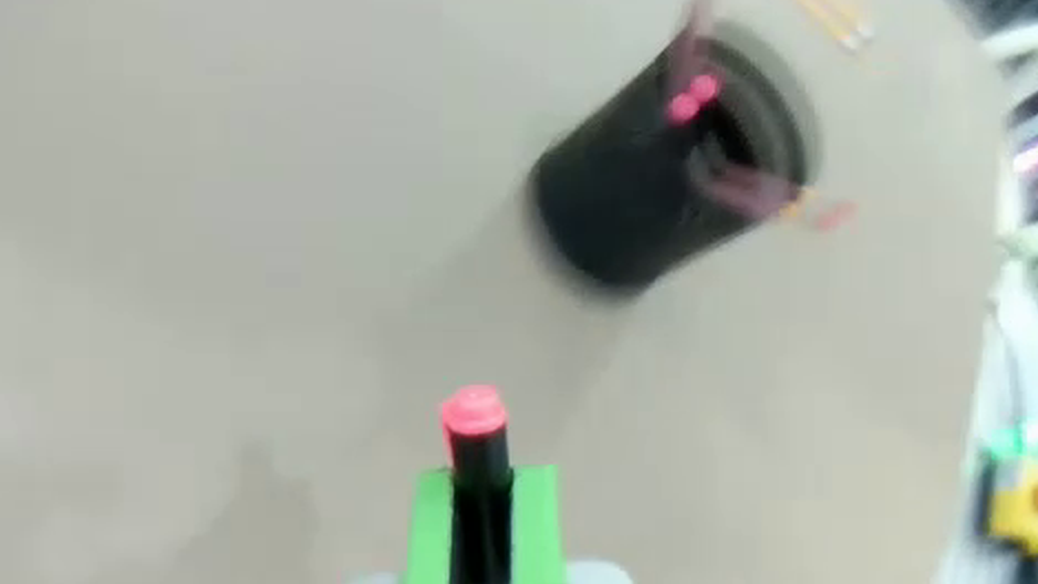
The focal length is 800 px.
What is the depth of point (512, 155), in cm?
37.3
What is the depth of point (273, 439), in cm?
28.8
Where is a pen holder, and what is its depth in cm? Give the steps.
Pixel: (623, 204)
Endpoints: (617, 96), (736, 233)
Size in pixels = √((736 - 617)² + (233 - 96)²) = 181 px
Real size ≈ 7.2 cm
Distance from the camera = focal length × real size / size in pixels = 800 × 7.2 / 181 = 31.8 cm
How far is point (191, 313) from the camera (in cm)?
28.6
